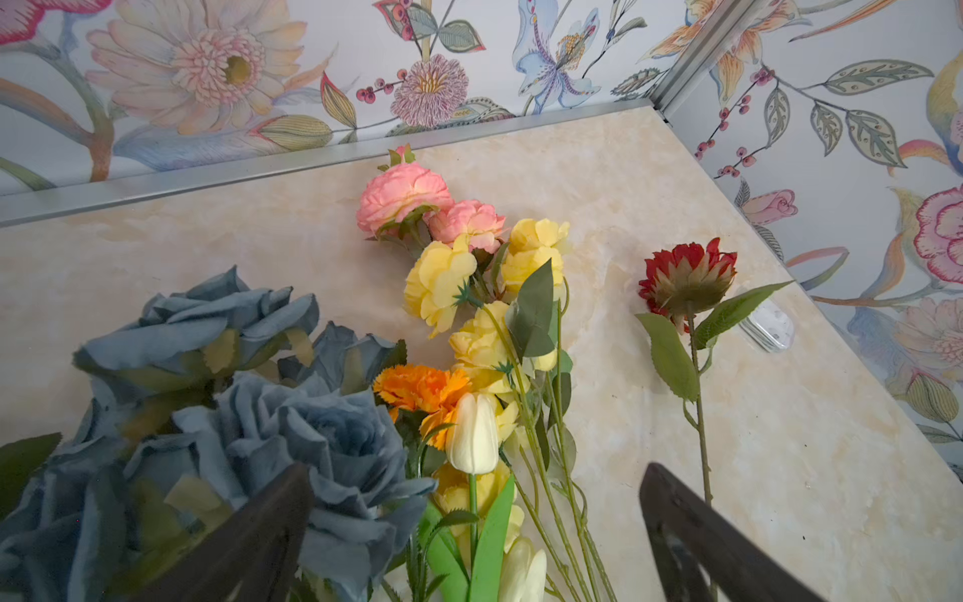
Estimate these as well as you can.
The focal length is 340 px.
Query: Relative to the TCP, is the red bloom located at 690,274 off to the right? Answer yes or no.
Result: Yes
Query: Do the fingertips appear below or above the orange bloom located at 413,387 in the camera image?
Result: Below
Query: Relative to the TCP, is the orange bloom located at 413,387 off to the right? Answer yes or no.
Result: No
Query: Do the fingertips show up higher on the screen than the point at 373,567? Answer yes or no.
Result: Yes
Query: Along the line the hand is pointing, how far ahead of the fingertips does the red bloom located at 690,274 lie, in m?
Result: 0.235 m
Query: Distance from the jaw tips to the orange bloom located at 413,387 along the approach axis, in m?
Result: 0.087 m
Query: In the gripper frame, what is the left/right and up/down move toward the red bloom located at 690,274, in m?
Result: Right: 0.205 m, down: 0.043 m
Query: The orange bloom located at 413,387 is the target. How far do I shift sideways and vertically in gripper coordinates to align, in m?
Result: Left: 0.037 m, down: 0.043 m
